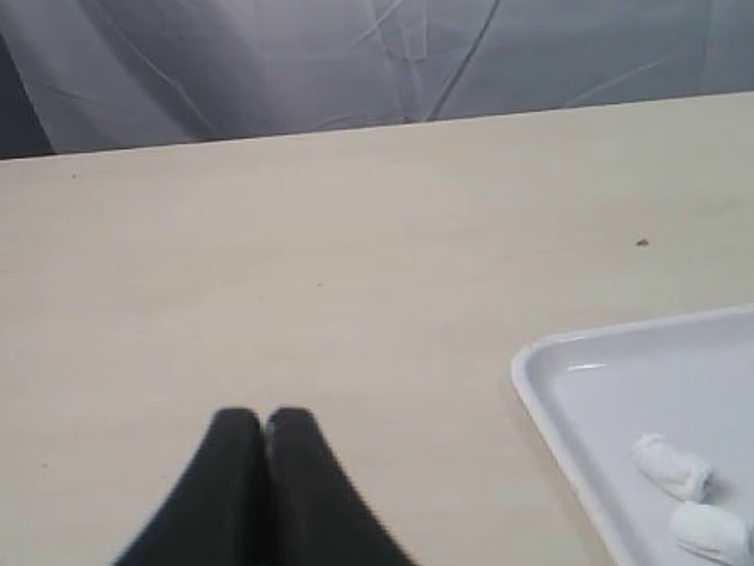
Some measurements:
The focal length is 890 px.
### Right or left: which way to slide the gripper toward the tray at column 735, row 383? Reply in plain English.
Aligning the TCP with the tray at column 735, row 383 requires a shift to the right.

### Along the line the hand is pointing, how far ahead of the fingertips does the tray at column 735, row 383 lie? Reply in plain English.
In the gripper's forward direction, the gap from the tips to the tray at column 735, row 383 measures 24.1 centimeters.

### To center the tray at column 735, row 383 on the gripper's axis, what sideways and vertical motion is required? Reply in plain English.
To line the gripper up with the tray at column 735, row 383 in its own frame, it should move 20.6 centimeters right and 12.6 centimeters down.

